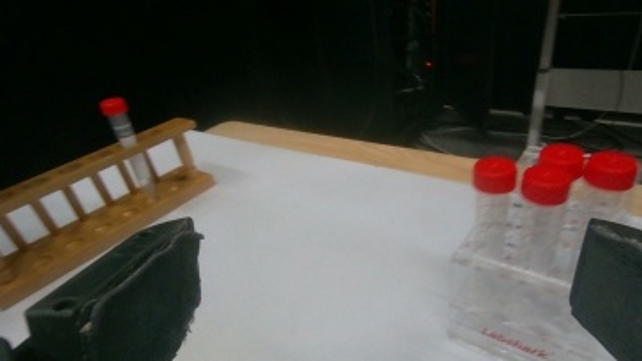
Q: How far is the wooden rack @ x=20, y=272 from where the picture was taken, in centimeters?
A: 35.3 cm
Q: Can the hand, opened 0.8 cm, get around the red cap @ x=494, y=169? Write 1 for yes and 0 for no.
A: 0
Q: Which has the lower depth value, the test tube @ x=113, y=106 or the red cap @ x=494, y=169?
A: the red cap
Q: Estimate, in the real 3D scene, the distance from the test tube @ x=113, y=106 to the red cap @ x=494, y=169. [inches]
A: 14.2 in
